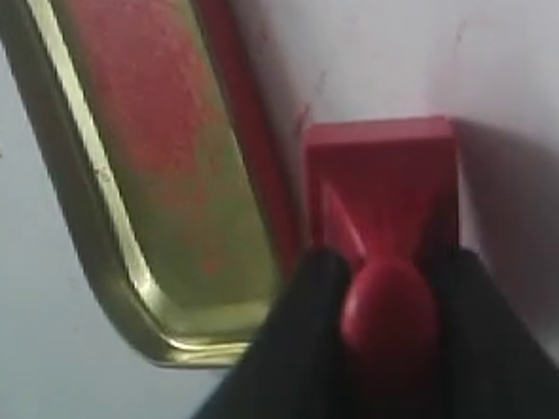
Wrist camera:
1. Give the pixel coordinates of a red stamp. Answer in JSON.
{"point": [381, 190]}
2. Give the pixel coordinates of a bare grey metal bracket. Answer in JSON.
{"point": null}
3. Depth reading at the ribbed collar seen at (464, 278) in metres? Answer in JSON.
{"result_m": null}
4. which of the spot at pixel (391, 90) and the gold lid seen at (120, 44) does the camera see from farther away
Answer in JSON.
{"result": "gold lid seen at (120, 44)"}
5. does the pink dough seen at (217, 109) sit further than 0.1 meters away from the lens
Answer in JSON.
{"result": null}
